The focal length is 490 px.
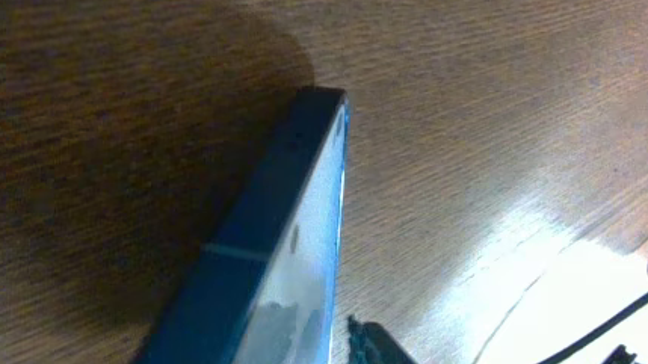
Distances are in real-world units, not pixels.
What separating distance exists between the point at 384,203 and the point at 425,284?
50 millimetres

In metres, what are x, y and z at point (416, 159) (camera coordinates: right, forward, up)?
(0.023, 0.124, 0.006)

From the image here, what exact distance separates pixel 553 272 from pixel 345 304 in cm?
16.2

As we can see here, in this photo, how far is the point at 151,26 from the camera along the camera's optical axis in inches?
2.59

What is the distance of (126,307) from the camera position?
0.09m

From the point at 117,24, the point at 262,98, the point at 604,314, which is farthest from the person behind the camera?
the point at 604,314

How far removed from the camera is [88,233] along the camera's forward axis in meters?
0.07

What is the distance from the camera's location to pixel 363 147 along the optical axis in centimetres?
10.8

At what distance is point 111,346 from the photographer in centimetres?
8.7

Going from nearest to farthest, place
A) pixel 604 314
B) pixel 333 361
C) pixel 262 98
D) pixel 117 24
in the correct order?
pixel 117 24, pixel 262 98, pixel 333 361, pixel 604 314

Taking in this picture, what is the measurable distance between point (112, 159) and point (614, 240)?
318 mm

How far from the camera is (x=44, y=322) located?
0.249 feet

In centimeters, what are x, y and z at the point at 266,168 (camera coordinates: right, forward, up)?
(-0.9, 7.5, 0.2)

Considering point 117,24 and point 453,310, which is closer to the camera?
point 117,24

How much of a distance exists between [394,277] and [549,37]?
8.1 centimetres

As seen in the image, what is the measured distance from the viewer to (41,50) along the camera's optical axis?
58 millimetres

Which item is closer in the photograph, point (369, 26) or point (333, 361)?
point (369, 26)

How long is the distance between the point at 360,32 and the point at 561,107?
0.10 metres

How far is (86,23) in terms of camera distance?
0.06m

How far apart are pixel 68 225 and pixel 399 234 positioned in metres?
0.09

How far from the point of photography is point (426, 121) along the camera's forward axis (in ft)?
0.39

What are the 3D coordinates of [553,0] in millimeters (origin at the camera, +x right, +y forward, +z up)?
(61, 132, 48)
